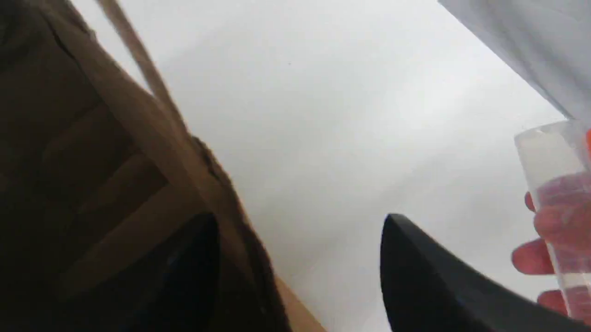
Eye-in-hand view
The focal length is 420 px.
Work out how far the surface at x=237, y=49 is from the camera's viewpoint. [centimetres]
Around 43.2 cm.
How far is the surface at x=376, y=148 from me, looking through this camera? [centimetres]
Around 37.6 cm.
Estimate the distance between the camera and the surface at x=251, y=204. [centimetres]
Around 36.9 cm.
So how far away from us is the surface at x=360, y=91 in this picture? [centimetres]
Around 39.9 cm.
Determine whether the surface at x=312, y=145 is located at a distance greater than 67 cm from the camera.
No.
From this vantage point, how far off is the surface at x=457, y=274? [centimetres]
Around 8.3 cm.
